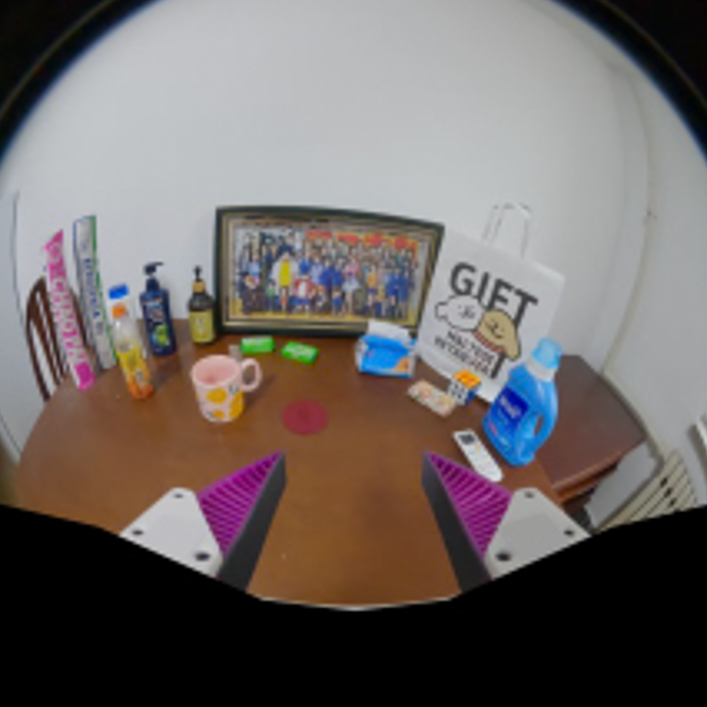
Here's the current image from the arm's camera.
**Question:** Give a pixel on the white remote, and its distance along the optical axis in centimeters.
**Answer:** <479, 456>, 49 cm

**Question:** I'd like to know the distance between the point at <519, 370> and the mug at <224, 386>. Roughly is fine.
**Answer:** 54 cm

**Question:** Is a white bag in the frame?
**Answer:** yes

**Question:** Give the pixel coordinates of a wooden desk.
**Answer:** <316, 469>

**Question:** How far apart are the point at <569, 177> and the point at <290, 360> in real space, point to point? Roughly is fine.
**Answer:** 120 cm

